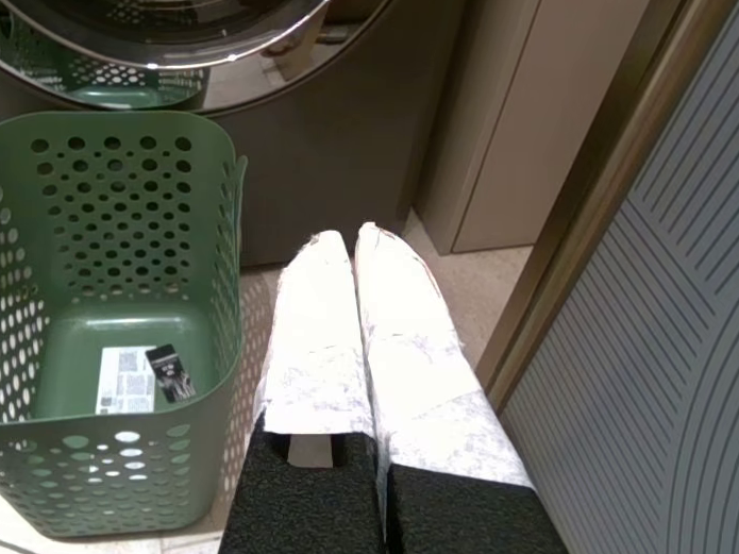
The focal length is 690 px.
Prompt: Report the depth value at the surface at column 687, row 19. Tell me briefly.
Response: That's 36.4 centimetres.

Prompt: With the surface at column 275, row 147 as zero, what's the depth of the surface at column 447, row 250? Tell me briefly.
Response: Around 23.6 centimetres, I think.

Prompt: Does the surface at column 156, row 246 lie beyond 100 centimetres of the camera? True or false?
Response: False

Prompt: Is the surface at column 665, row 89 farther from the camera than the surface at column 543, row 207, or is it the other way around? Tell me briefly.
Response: Probably the surface at column 543, row 207.

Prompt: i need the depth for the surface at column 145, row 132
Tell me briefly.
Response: The camera is 73.8 centimetres from the surface at column 145, row 132.

